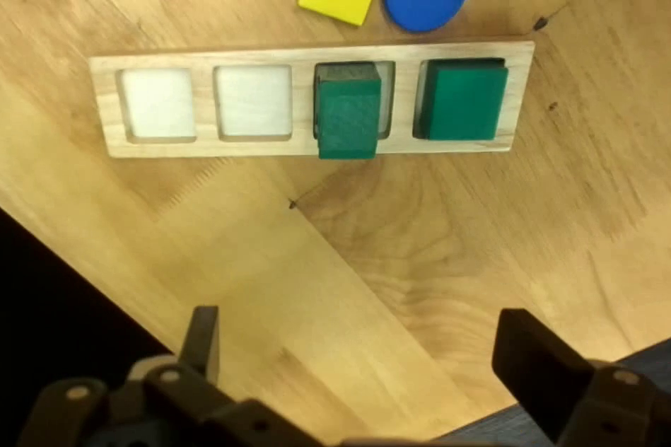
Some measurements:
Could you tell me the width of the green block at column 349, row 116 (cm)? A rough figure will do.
3 centimetres
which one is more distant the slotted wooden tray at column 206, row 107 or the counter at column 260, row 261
the counter
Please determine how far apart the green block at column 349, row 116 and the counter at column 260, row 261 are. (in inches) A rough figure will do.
5 inches
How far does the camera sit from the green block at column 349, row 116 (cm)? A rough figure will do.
23 centimetres
